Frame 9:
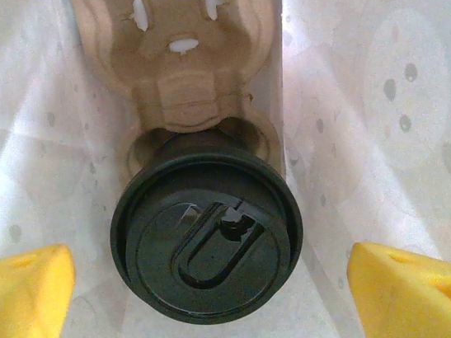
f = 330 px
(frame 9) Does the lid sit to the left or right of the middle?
Left.
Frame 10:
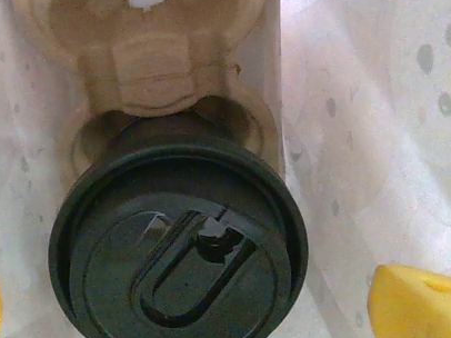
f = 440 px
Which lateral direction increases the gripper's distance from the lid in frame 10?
Right.
